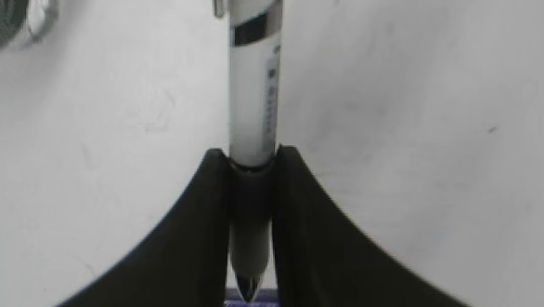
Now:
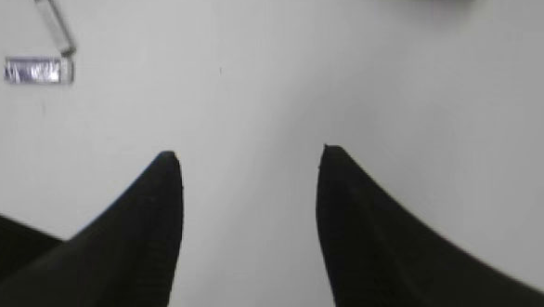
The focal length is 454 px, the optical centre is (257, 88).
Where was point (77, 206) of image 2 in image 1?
out of view
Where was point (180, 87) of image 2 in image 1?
out of view
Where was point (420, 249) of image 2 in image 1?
on the gripper
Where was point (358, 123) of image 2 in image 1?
out of view
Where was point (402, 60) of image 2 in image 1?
out of view
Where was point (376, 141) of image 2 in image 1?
out of view
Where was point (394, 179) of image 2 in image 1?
out of view
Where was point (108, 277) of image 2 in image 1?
on the gripper
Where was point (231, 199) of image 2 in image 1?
out of view
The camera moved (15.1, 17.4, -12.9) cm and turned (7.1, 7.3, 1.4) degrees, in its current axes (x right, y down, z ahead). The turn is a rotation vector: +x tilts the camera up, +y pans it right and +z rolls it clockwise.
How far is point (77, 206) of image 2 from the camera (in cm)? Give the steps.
Same point in image 1: out of view, so can't triangulate
Depth by eye ~ 37.7 cm
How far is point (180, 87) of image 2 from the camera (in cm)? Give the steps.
Same point in image 1: out of view, so can't triangulate
Depth by eye ~ 38.7 cm
